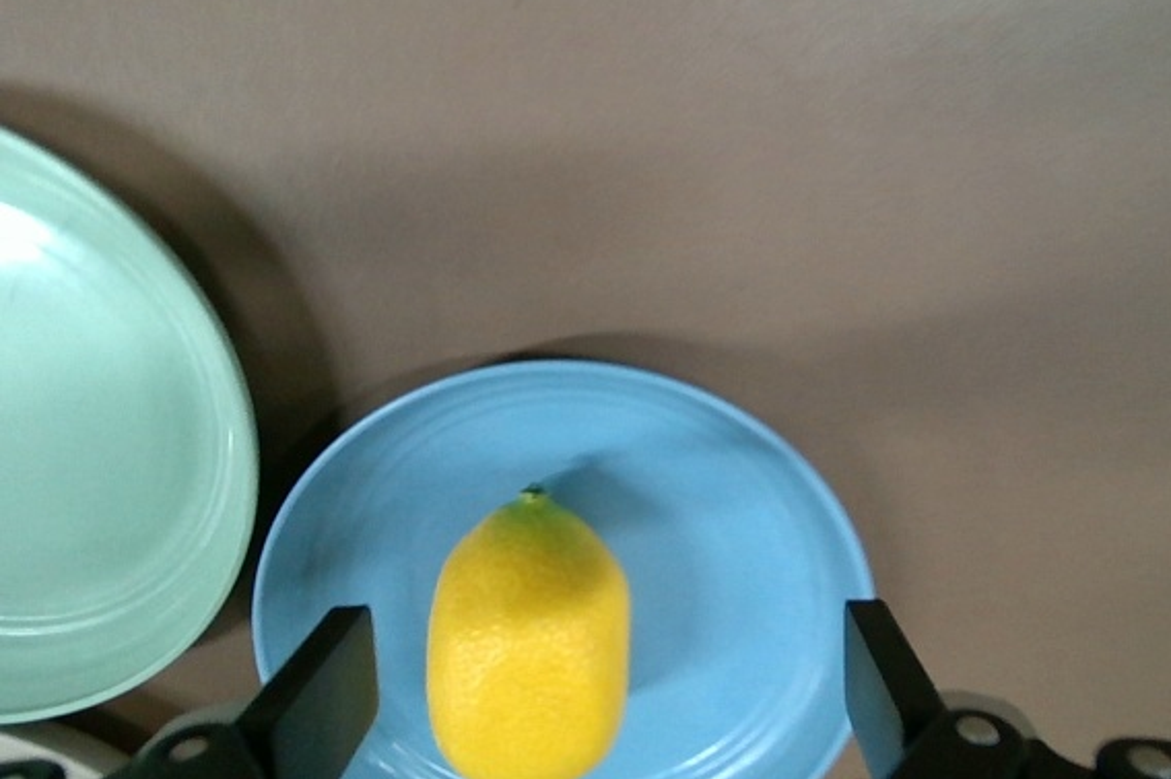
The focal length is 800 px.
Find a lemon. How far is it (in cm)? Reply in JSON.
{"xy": [528, 613], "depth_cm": 21.4}
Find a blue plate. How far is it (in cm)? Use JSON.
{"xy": [730, 536], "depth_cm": 26.0}
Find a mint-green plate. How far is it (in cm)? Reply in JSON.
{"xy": [126, 407], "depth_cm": 24.3}
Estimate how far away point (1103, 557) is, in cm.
27.8
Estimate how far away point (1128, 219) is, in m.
0.245
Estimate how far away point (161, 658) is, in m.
0.249
